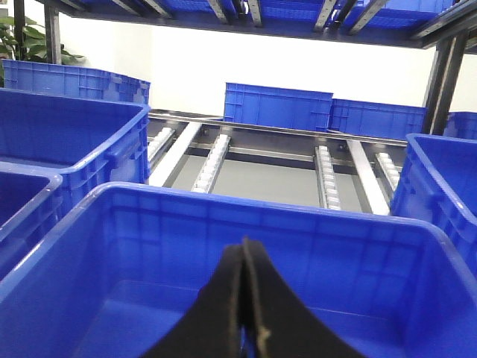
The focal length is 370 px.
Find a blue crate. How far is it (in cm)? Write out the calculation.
Location: (252, 104)
Endpoints: (225, 102), (328, 112)
Size in pixels = √((328 − 225)² + (112 − 102)²) = 103 px
Actual size ≈ 41.7 cm
Distance from the camera = focal length × actual size / size in pixels = 370 × 41.7 / 103 = 149.8 cm
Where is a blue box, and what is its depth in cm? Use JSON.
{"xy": [436, 193], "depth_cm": 56.3}
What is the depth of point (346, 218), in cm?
45.3
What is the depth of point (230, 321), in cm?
7.3
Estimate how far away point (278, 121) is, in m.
1.50
